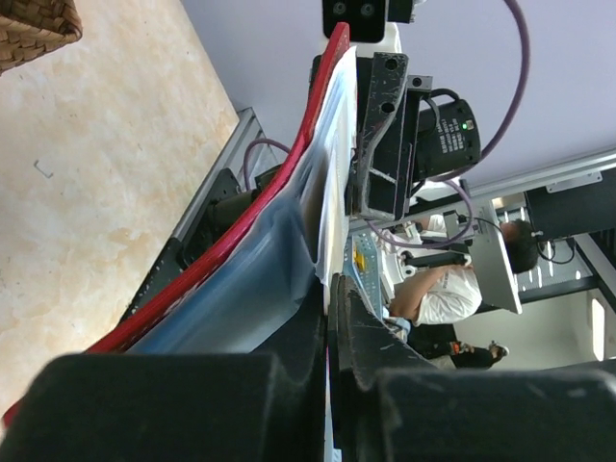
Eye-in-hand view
Q1. Need depth of the spot at 400,286 from the camera. Round it. Spell it out.
A1. one hundred fifty centimetres

Q2. Camera-wise, the spot at 343,328 or the spot at 35,218, which is closer?
A2. the spot at 343,328

Q3. Please report the distance between the lens and the spot at 75,234. Round it. Spell it out.
A3. thirty-three centimetres

Q4. Report the depth value at the spot at 303,41. Round it. Spell it out.
A4. sixty-eight centimetres

Q5. Depth estimate for the spot at 445,186, please. Round it. Spell it out.
A5. fifty-seven centimetres

